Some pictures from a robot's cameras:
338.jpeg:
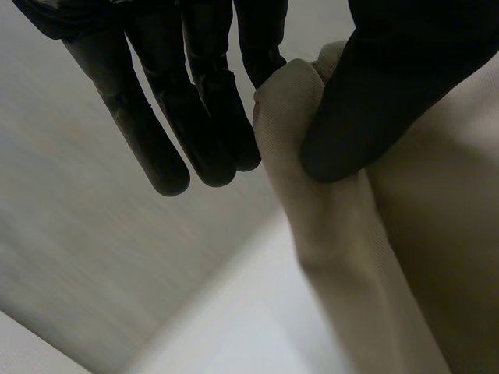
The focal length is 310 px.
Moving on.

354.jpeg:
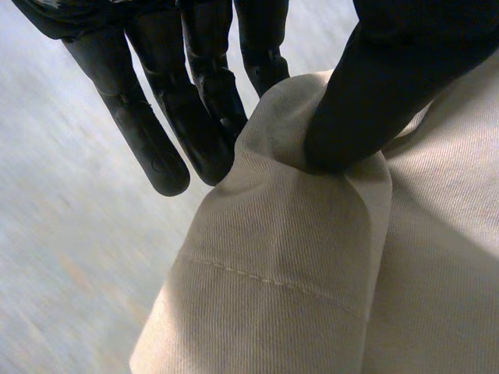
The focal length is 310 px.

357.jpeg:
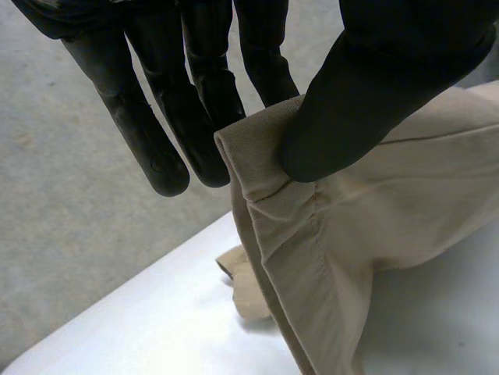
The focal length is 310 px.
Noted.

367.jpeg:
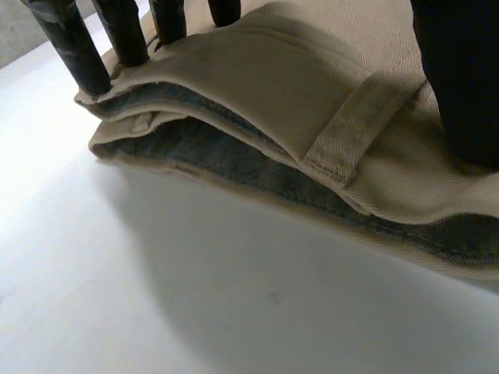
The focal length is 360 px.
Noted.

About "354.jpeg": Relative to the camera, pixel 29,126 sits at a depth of 695 mm.
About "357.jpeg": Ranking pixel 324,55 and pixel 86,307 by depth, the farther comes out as pixel 324,55.
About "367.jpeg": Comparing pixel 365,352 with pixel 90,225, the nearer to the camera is pixel 365,352.
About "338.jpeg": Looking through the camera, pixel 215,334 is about 490 mm away.
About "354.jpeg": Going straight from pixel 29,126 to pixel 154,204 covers 339 mm.
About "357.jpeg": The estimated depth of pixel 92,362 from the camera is 534 mm.
